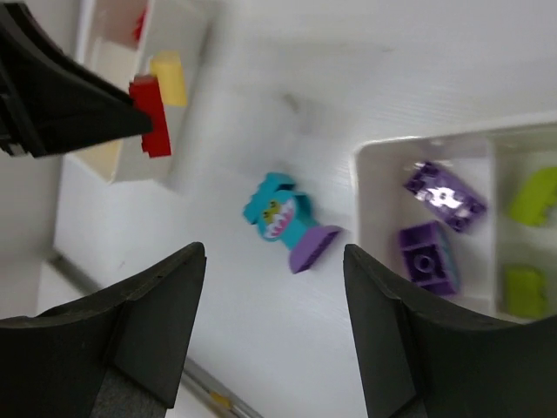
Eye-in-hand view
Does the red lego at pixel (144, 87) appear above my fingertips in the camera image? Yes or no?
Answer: Yes.
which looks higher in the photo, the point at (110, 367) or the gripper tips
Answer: The gripper tips.
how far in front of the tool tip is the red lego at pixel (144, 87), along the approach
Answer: 16.2 centimeters forward.
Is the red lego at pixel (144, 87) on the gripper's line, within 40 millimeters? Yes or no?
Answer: no
